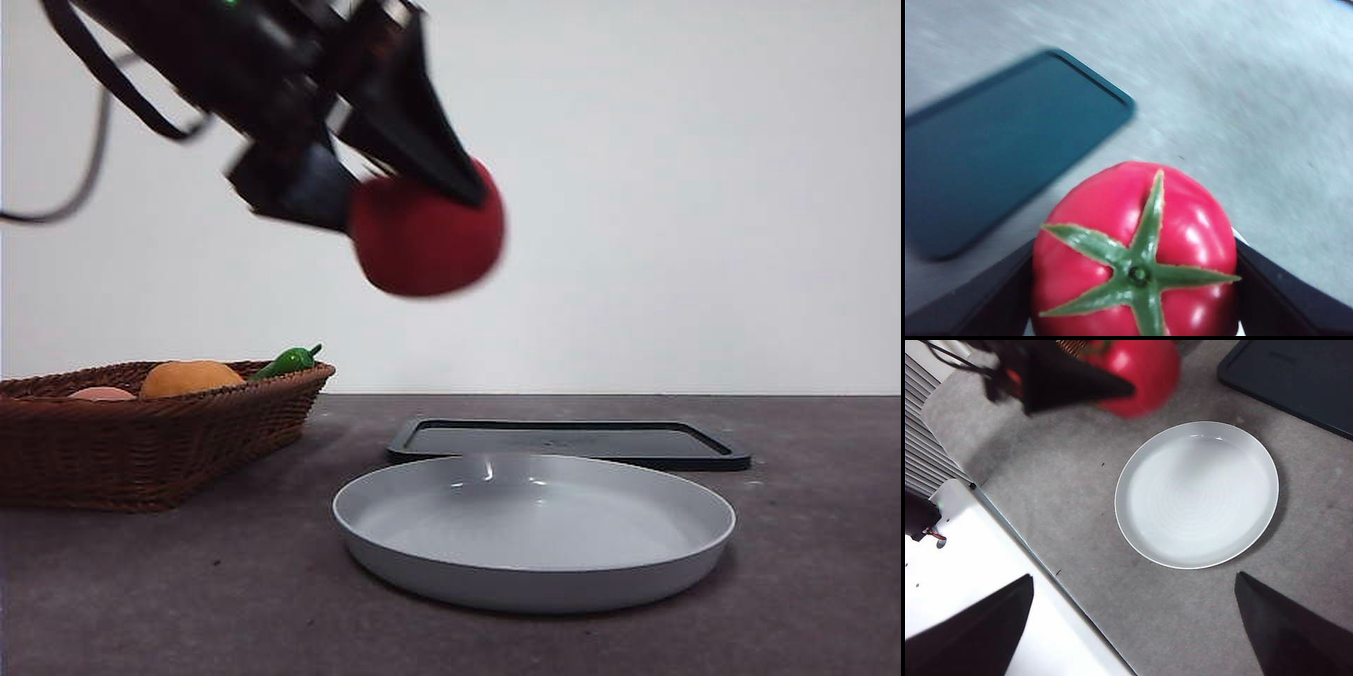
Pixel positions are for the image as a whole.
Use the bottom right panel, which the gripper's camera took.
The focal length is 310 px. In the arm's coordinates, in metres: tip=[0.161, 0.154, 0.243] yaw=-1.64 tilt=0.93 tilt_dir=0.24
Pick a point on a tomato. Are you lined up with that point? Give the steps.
Tomato: at (1140, 371)
Going straight down, the gripper lands at: (1220, 641)
Offset right in the image: about -0.012 m
Offset up in the image: about 0.169 m
Image right, in the arm's axes = (cos(yaw), sin(yaw)) = (cos(-1.64), sin(-1.64)) = (-0.069, -0.998)
Image up, in the arm's axes = (-sin(yaw), cos(yaw)) = (0.998, -0.069)
Move = offset right * image right + offset up * image up = -0.012 * (-0.069, -0.998) + 0.169 * (0.998, -0.069) = (0.169, 0.000) m
New position = tip + move = (0.161, 0.154) + (0.169, 0.000) = (0.330, 0.154) m
Length of the move = sqrt(0.169^2 + 0.000^2) = 0.169 m
Lined up (within 0.02 m)? 0.169 >= 0.02, so no
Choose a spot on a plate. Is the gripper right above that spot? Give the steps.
Plate: at (1136, 529)
Going straight down, the gripper lands at: (1220, 641)
Offset right in the image: about -0.082 m
Offset up in the image: about 0.125 m
Image right, in the arm's axes = (cos(yaw), sin(yaw)) = (cos(-1.64), sin(-1.64)) = (-0.069, -0.998)
Image up, in the arm's axes = (-sin(yaw), cos(yaw)) = (0.998, -0.069)
Move = offset right * image right + offset up * image up = -0.082 * (-0.069, -0.998) + 0.125 * (0.998, -0.069) = (0.130, 0.073) m
New position = tip + move = (0.161, 0.154) + (0.130, 0.073) = (0.291, 0.227) m
Length of the move = sqrt(0.130^2 + 0.073^2) = 0.149 m
Lined up (within 0.02 m)? 0.149 >= 0.02, so no
